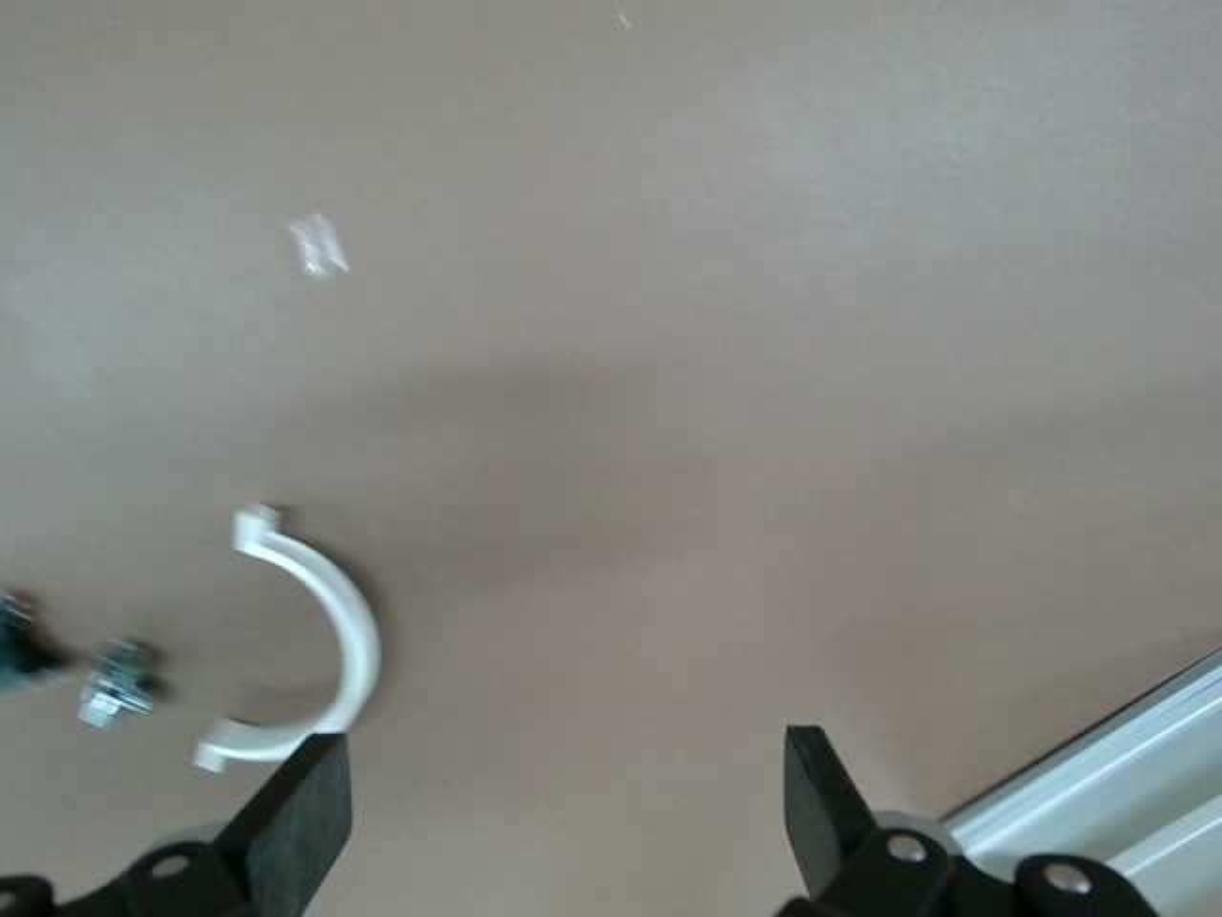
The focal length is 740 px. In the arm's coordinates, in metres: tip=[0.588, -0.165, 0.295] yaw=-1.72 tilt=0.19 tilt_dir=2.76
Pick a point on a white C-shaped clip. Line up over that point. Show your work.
White C-shaped clip: at (256, 535)
Going straight down, the gripper lands at: (621, 433)
Gap right in the image: about -0.233 m
Gap up in the image: about -0.062 m
Image right, in the arm's axes = (cos(yaw), sin(yaw)) = (cos(-1.72), sin(-1.72)) = (-0.149, -0.989)
Image up, in the arm's axes = (-sin(yaw), cos(yaw)) = (0.989, -0.149)
Move = gap right * image right + gap up * image up = -0.233 * (-0.149, -0.989) + (-0.062) * (0.989, -0.149) = (-0.027, 0.240) m
Target = tip + move = (0.588, -0.165) + (-0.027, 0.240) = (0.561, 0.075) m
Length of the move = sqrt((-0.027)^2 + 0.240^2) = 0.242 m
Lined up before the move (within 0.02 m)? 0.242 >= 0.02, so no
